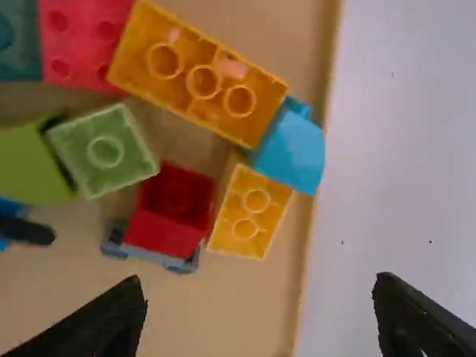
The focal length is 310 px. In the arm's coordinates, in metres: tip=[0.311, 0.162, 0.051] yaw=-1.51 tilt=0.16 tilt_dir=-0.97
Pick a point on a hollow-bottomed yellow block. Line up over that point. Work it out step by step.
Hollow-bottomed yellow block: at (167, 62)
Going straight down, the gripper lands at: (243, 206)
Error right in the image ≈ -0.028 m
Error up in the image ≈ 0.065 m
Image right, in the arm's axes = (cos(yaw), sin(yaw)) = (cos(-1.51), sin(-1.51)) = (0.061, -0.998)
Image up, in the arm's axes = (-sin(yaw), cos(yaw)) = (0.998, 0.061)
Move = error right · image right + error up · image up = -0.028 · (0.061, -0.998) + 0.065 · (0.998, 0.061) = (0.063, 0.032) m
New position = tip + move = (0.311, 0.162) + (0.063, 0.032) = (0.374, 0.194) m
Distance to move = √(0.063² + 0.032²) = 0.071 m
Lined up before moving (within 0.02 m)? 0.071 ≥ 0.02, so no
